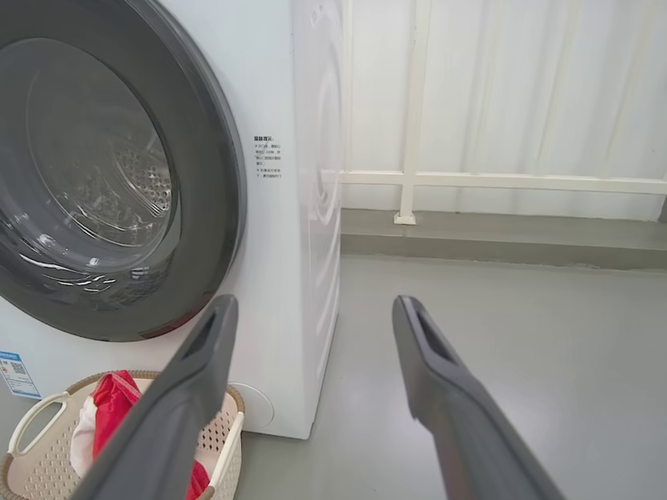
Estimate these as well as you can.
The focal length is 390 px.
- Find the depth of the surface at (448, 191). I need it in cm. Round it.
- 140 centimetres
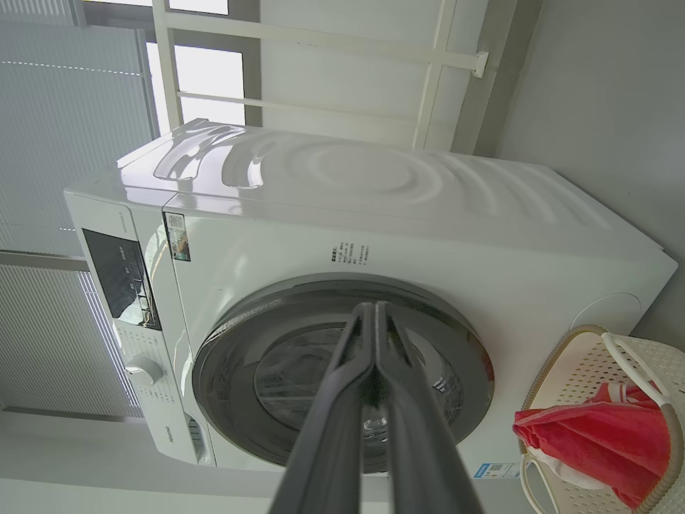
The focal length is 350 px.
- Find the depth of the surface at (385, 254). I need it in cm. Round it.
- 44 centimetres
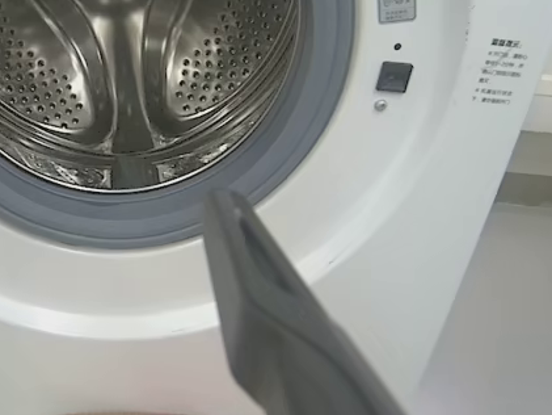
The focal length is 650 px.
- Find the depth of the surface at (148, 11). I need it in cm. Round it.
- 75 centimetres
